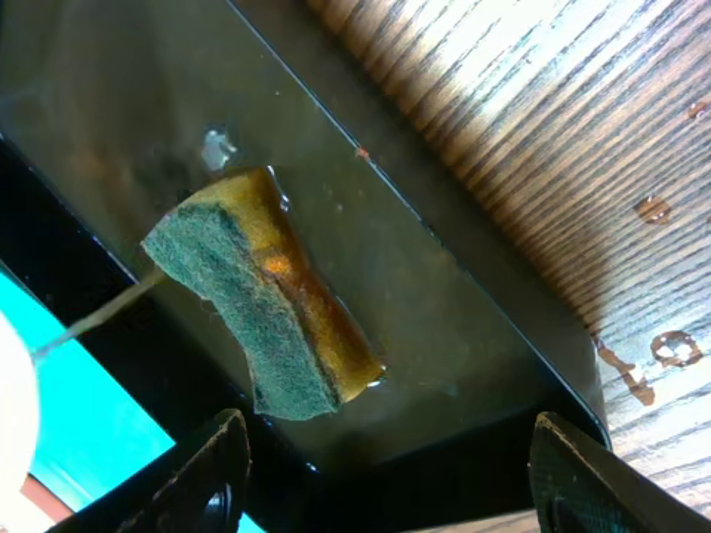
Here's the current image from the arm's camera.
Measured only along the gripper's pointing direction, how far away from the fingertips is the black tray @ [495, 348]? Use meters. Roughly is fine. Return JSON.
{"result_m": 0.07}

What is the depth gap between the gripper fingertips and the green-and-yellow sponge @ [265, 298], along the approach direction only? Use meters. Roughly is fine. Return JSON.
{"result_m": 0.08}

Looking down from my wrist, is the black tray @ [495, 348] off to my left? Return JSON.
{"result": false}

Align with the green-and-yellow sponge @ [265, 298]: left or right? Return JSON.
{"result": "left"}

